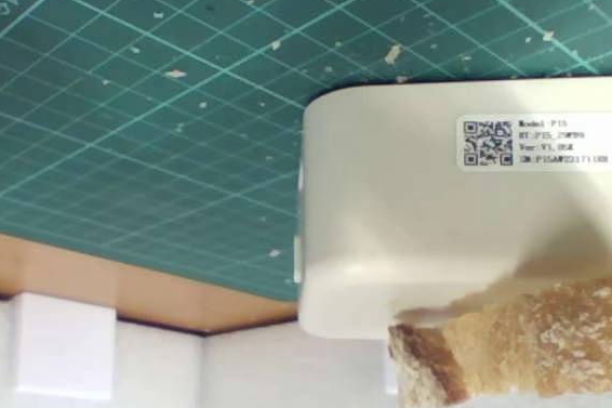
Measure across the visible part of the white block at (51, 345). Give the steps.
True size ≈ 7.3 cm
Edges: (12, 345), (113, 347)
Size in pixels = √((113 - 12)² + (347 - 345)²) = 101 px
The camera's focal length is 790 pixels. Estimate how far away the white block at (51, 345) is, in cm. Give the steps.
Depth = focal length × true size / size in pixels = 790 × 7.3 / 101 = 57.1 cm
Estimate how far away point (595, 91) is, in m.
0.24
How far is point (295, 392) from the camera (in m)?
0.56
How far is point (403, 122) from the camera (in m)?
0.24
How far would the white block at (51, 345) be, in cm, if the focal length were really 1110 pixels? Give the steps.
Depth = focal length × true size / size in pixels = 1110 × 7.3 / 101 = 80.2 cm
